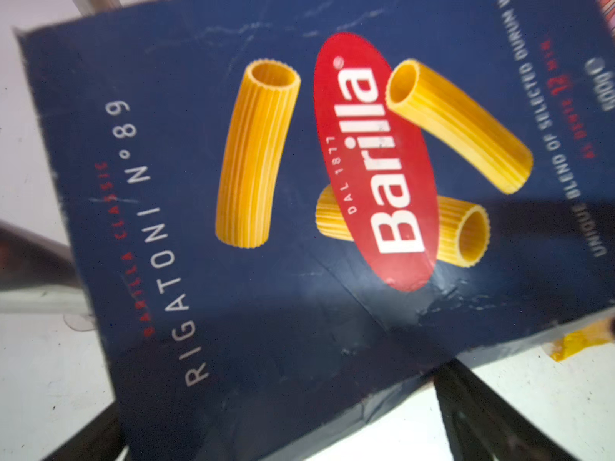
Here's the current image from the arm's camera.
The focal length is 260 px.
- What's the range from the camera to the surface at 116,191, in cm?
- ~7.4 cm.
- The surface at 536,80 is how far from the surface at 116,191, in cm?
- ~13.8 cm.
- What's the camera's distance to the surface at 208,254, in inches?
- ~3.0 in.
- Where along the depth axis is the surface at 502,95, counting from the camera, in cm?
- ~8.6 cm.
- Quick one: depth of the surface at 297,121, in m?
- ~0.082 m.
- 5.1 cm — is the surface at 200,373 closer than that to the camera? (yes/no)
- No.
